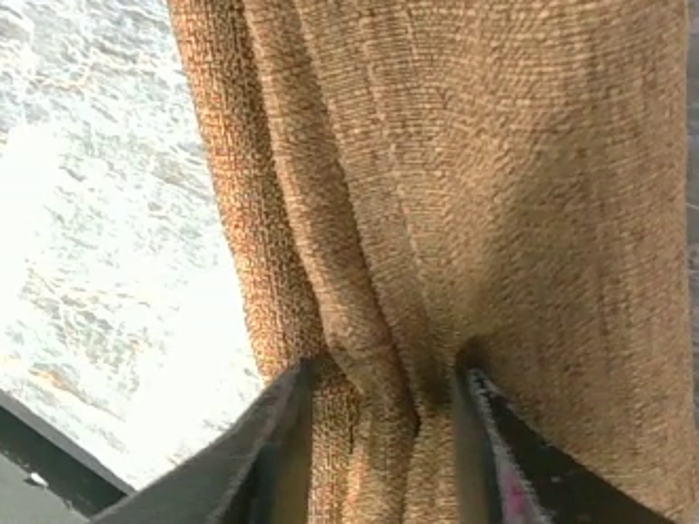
the surface at (195,134) depth value: 6.3 inches
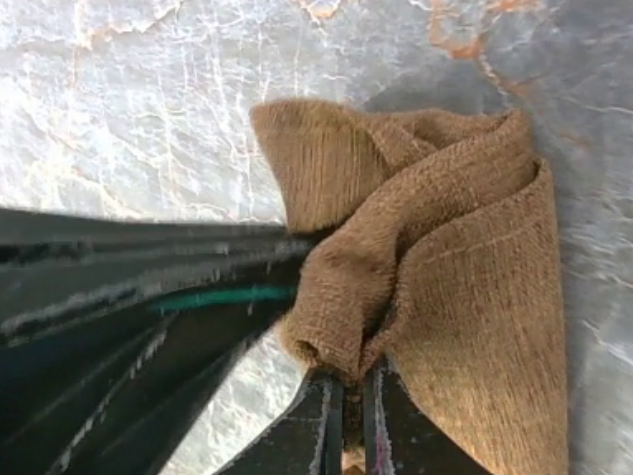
the surface at (442,7) depth value: 6.4 inches
